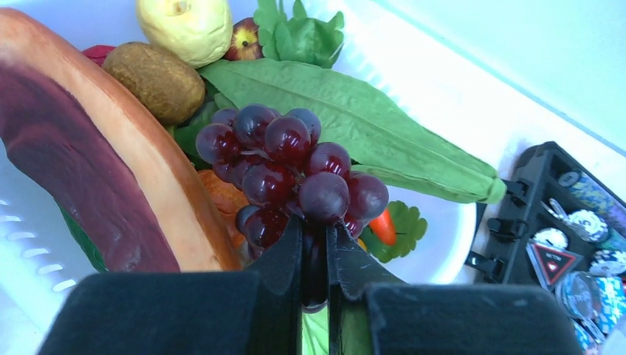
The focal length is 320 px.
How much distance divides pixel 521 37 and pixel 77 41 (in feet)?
1.864

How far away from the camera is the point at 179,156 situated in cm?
18.2

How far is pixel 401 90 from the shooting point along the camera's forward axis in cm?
26.9

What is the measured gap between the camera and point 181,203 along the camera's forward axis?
0.570 ft

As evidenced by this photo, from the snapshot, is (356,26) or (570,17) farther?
(570,17)

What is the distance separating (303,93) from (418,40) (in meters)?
0.338

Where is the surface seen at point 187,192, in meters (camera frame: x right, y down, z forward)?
(-0.072, 0.008, 0.175)

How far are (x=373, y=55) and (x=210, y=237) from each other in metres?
0.198

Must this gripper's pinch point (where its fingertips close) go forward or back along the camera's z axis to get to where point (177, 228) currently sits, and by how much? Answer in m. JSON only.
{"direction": "forward", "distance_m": 0.025}

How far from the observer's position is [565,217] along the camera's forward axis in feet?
1.476

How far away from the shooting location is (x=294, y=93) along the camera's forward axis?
0.809 feet

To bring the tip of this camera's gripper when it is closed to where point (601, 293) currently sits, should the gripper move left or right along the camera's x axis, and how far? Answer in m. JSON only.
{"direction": "right", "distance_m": 0.030}

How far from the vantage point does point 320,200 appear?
0.384 feet

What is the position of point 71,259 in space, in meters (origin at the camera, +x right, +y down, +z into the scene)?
(-0.146, 0.049, 0.186)

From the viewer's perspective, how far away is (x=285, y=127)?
13.2 centimetres

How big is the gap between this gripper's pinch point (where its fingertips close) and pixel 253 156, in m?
0.043

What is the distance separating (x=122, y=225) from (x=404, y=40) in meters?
0.457

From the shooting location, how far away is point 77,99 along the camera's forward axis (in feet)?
0.582

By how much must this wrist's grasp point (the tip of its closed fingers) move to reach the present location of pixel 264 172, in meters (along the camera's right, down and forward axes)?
(-0.022, -0.021, -0.015)

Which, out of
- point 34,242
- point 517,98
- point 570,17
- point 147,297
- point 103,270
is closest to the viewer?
point 147,297

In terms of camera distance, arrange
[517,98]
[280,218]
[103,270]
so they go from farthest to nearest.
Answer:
[517,98]
[103,270]
[280,218]

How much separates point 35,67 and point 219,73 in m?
0.118

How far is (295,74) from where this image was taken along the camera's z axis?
25.5cm

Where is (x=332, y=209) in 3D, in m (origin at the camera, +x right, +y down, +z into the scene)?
(0.005, 0.012, 0.118)

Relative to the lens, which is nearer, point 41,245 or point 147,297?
point 147,297

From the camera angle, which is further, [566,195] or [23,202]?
[566,195]

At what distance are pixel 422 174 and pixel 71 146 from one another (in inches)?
9.00
